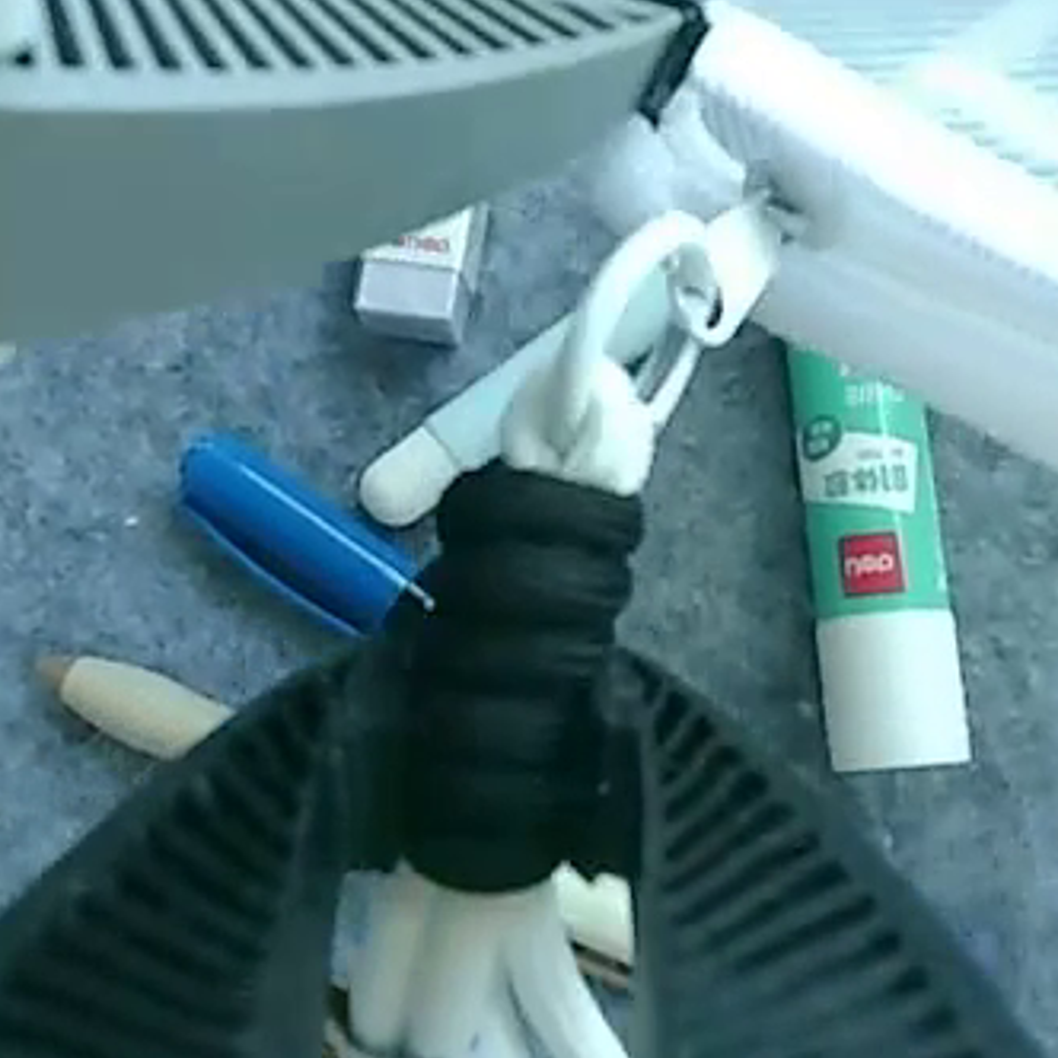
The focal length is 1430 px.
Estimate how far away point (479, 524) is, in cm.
12.0
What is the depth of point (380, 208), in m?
0.11
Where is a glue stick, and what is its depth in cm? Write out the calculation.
Location: (890, 670)
Endpoints: (810, 563), (940, 548)
Apparent size = sqrt((940 - 810)^2 + (563 - 548)^2) = 131 px
Actual size: about 1.8 cm
Depth = focal length * actual size / apparent size = 1430 * 1.8 / 131 = 19.6 cm
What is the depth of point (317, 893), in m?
0.10
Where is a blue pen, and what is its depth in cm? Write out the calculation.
Location: (317, 556)
Endpoints: (267, 581), (325, 501)
Apparent size = sqrt((325 - 267)^2 + (581 - 501)^2) = 99 px
Actual size: about 1.5 cm
Depth = focal length * actual size / apparent size = 1430 * 1.5 / 99 = 21.7 cm
